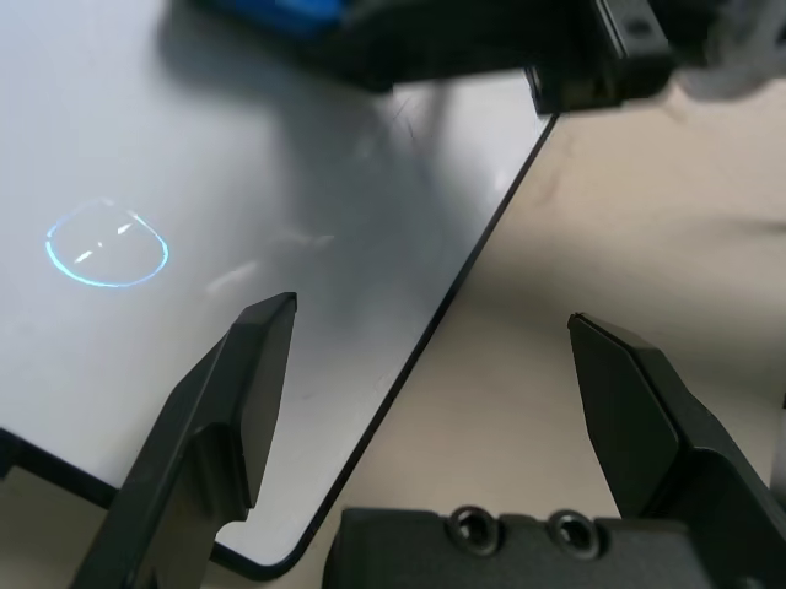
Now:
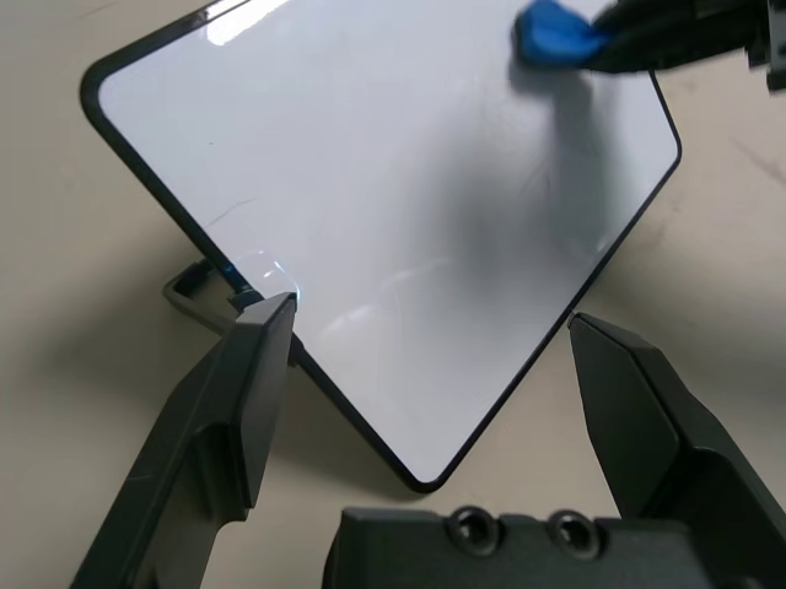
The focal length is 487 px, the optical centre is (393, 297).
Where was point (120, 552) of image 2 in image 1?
on the gripper
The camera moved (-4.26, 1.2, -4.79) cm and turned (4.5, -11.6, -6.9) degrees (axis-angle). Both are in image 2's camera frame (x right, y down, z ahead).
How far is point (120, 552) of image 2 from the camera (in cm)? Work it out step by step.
Same point in image 1: it moves with the camera, so can't triangulate
Depth by eye ~ 5.7 cm
